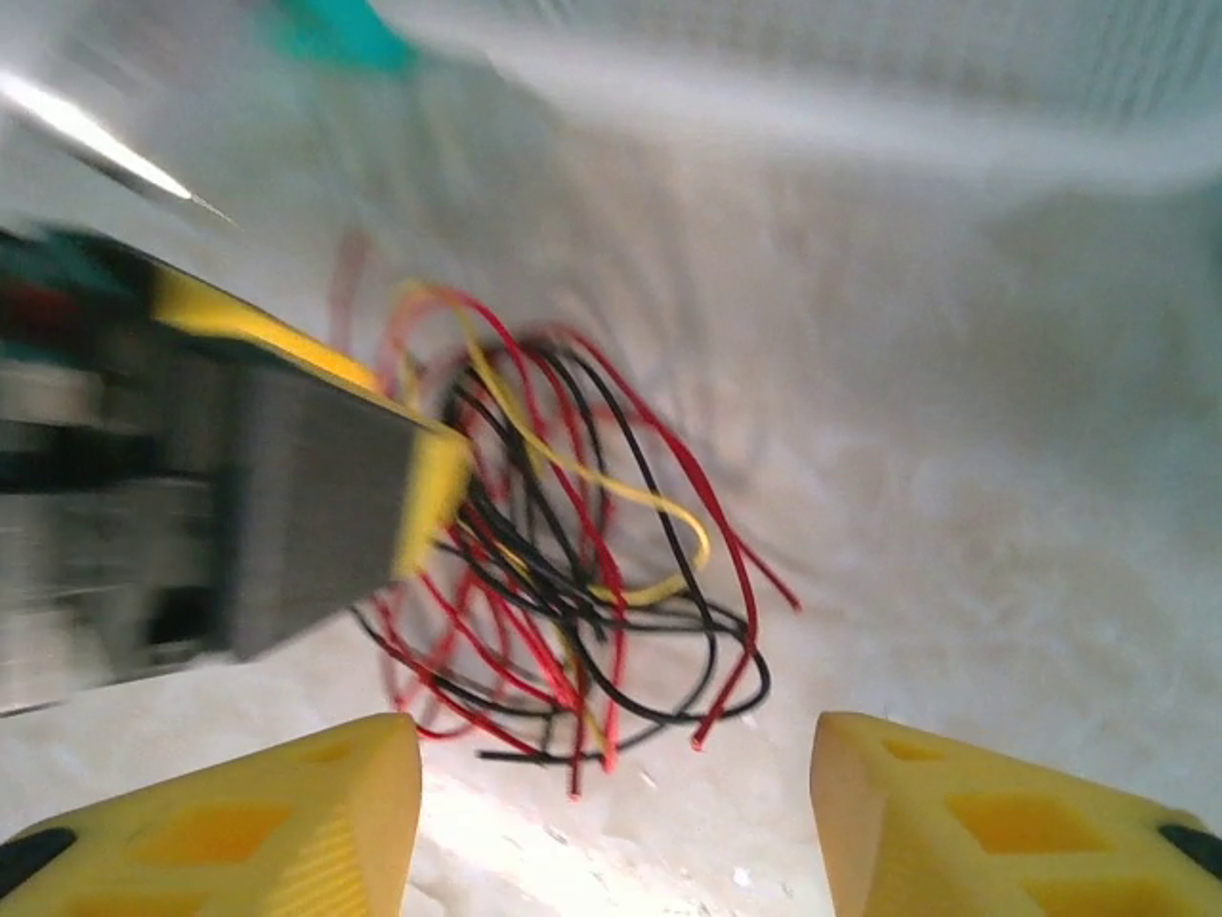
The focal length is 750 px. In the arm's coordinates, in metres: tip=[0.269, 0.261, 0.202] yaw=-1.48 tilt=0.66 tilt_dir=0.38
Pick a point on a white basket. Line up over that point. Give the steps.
White basket: at (1045, 90)
Where the gripper would land: (725, 648)
Offset right in the image ~ 0.127 m
Offset up in the image ~ 0.203 m
Image right, in the arm's axes = (cos(yaw), sin(yaw)) = (cos(-1.48), sin(-1.48)) = (0.091, -0.996)
Image up, in the arm's axes = (-sin(yaw), cos(yaw)) = (0.996, 0.091)
Move = offset right * image right + offset up * image up = 0.127 * (0.091, -0.996) + 0.203 * (0.996, 0.091) = (0.214, -0.108) m
Target = tip + move = (0.269, 0.261) + (0.214, -0.108) = (0.483, 0.153) m
Length of the move = sqrt(0.214**2 + (-0.108)**2) = 0.240 m
Already lined up (within 0.02 m)? 0.240 >= 0.02, so no
